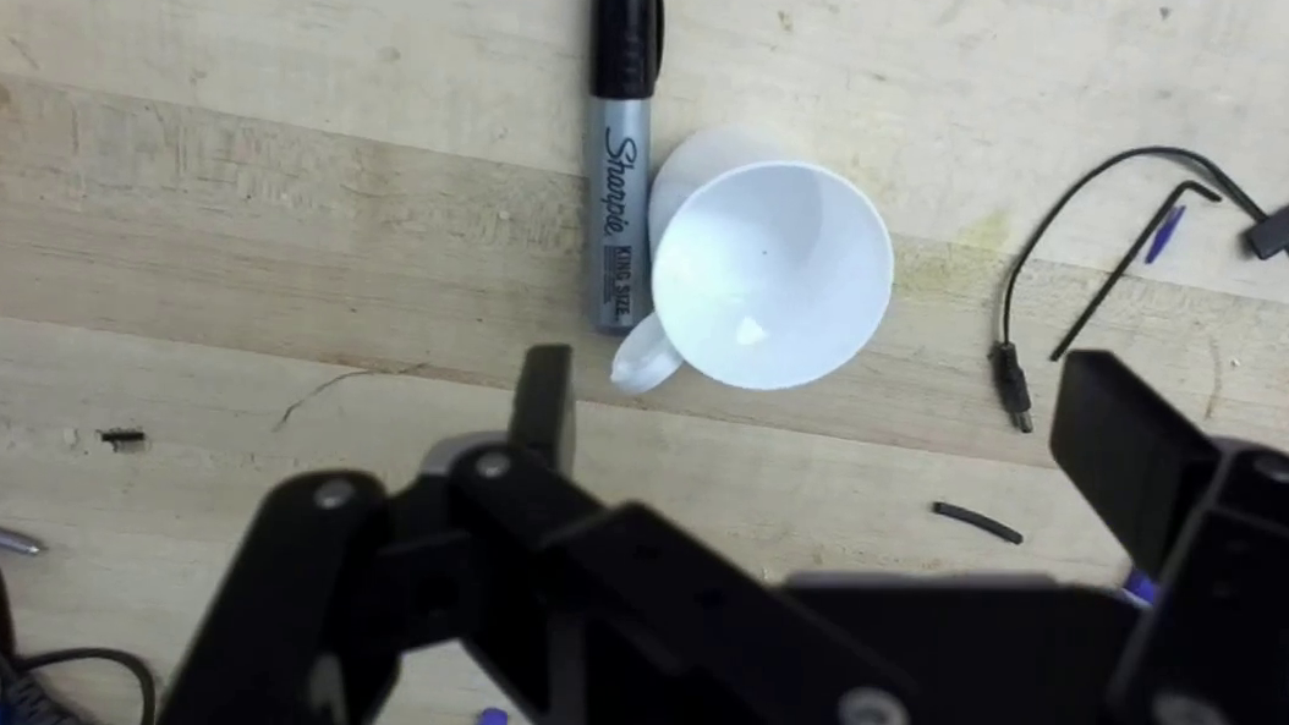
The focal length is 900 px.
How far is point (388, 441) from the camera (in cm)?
36.9
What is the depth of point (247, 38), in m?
0.310
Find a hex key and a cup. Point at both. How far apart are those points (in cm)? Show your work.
Hex key: at (1092, 309), depth: about 36.9 cm
Cup: at (773, 272), depth: about 34.0 cm
Difference across the image: about 13.6 cm
Depth difference = 36.9 - 34.0 = 2.9 cm
Straight-line distance = sqrt(difference across the image^2 + depth difference^2) = sqrt(13.6^2 + 2.9^2) = 13.9 cm
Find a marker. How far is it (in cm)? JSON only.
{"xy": [619, 150], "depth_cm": 31.0}
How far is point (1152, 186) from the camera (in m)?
0.353
